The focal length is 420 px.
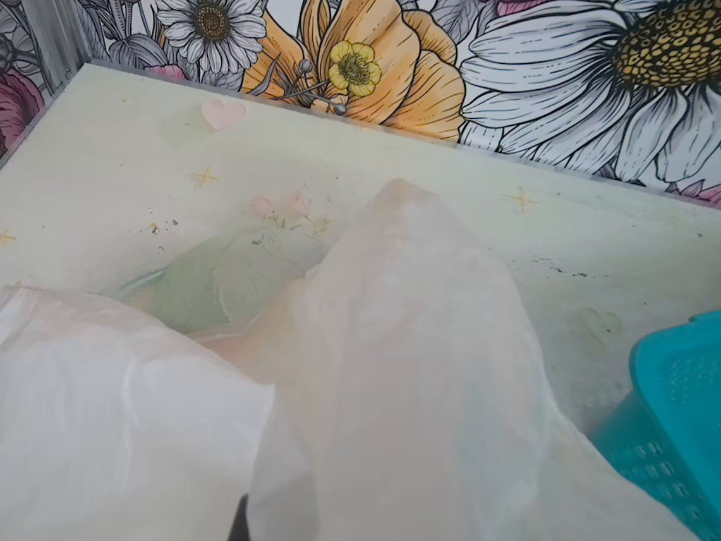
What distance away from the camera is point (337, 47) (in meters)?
0.471

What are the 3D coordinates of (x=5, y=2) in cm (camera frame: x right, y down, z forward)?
(-37.6, -26.9, 38.4)

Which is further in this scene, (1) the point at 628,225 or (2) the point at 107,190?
(1) the point at 628,225

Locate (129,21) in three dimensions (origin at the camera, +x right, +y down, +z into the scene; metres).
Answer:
(-0.275, -0.278, 0.463)

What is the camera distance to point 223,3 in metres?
0.443

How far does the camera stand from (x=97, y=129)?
1.375 feet

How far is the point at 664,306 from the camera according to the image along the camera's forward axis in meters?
0.456

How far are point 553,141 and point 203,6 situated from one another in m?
0.412

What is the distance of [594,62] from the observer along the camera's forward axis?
0.464m

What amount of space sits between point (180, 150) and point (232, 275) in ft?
0.521

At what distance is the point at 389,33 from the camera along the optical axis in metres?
0.456

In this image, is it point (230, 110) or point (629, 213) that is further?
point (629, 213)

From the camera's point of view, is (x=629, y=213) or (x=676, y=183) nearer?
(x=629, y=213)

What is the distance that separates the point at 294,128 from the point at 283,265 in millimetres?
174

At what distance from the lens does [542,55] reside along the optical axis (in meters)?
0.462

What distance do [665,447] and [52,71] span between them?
0.667 metres

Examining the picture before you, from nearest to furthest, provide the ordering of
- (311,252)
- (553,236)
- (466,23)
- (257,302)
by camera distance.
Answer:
1. (257,302)
2. (311,252)
3. (466,23)
4. (553,236)

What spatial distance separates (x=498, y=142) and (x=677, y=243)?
19.4cm

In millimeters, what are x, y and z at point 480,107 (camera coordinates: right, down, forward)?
(123, -167, 511)

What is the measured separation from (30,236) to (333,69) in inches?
14.18

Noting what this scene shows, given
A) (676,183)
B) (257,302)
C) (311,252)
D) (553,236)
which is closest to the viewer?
(257,302)

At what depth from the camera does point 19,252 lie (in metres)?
0.327

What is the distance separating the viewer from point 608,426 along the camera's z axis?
0.332 m
